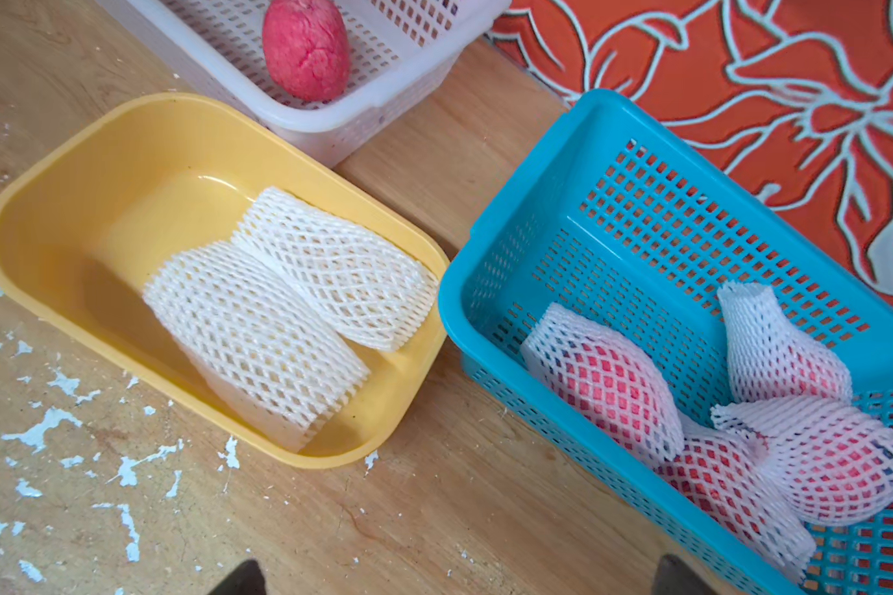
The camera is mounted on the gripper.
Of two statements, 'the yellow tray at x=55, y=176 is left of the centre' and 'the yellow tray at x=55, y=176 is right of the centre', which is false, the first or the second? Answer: The second.
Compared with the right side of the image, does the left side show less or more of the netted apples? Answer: Less.
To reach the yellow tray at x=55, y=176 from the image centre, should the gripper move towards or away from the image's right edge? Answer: Away from.
